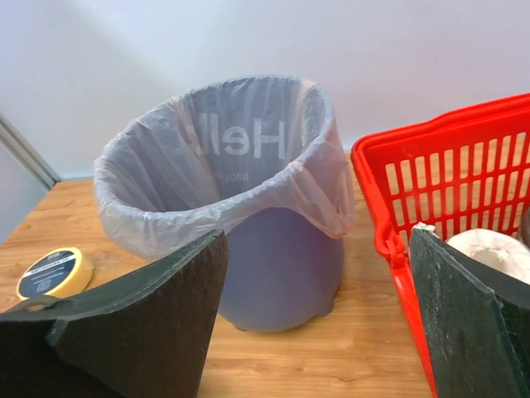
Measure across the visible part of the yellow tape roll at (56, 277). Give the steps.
Physical span ≈ 11.4 cm
Opposite edges: (23, 274), (93, 270)
Span in the image = √((93 - 23)² + (274 - 270)²) = 70 px
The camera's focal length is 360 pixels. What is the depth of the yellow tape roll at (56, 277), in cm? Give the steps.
Depth = focal length × physical span / span in the image = 360 × 11.4 / 70 = 58.6 cm
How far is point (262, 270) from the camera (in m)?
0.351
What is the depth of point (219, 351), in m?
0.481
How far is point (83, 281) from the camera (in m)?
0.605
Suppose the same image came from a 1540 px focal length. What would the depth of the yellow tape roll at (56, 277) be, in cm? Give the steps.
Depth = focal length × physical span / span in the image = 1540 × 11.4 / 70 = 250.8 cm
